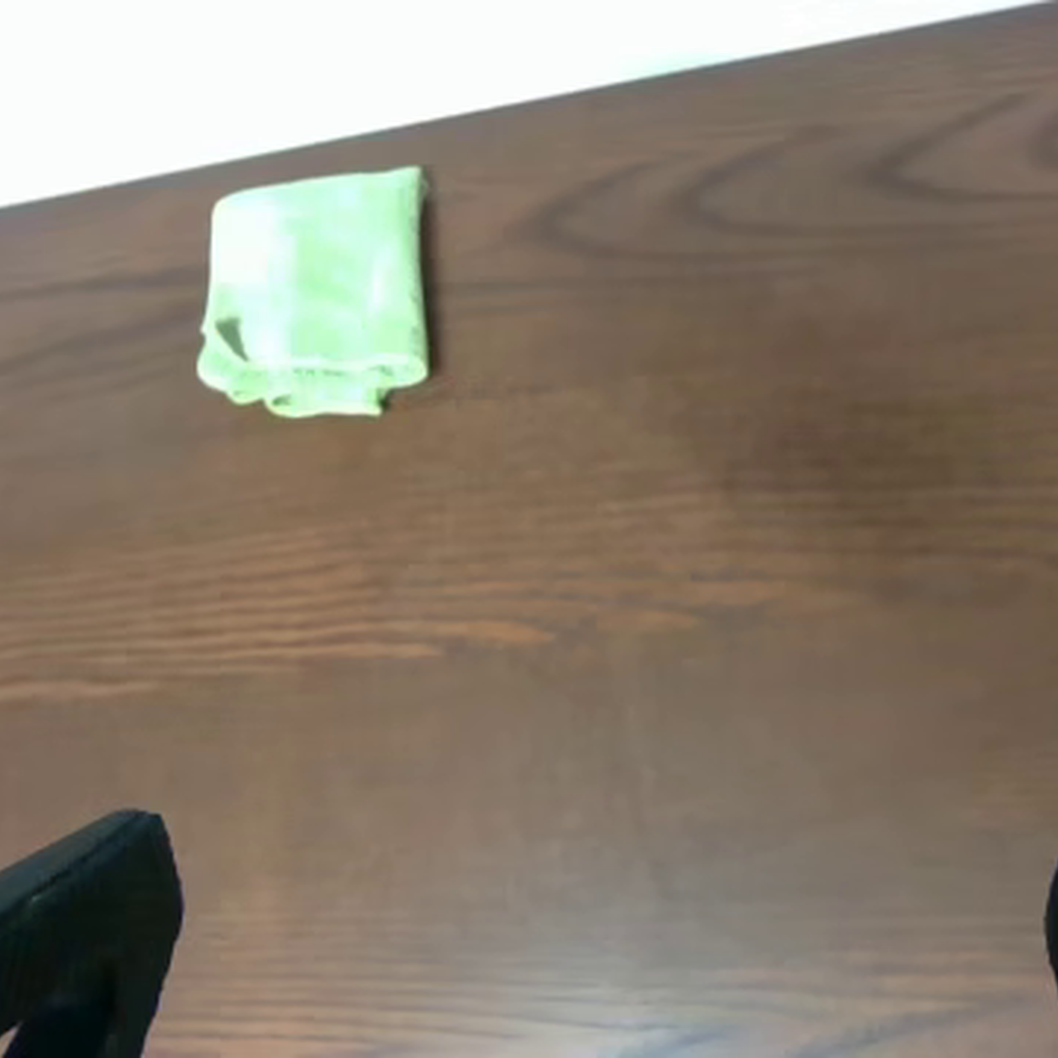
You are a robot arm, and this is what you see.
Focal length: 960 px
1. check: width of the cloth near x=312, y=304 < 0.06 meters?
no
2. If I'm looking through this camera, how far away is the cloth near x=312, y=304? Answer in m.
0.532
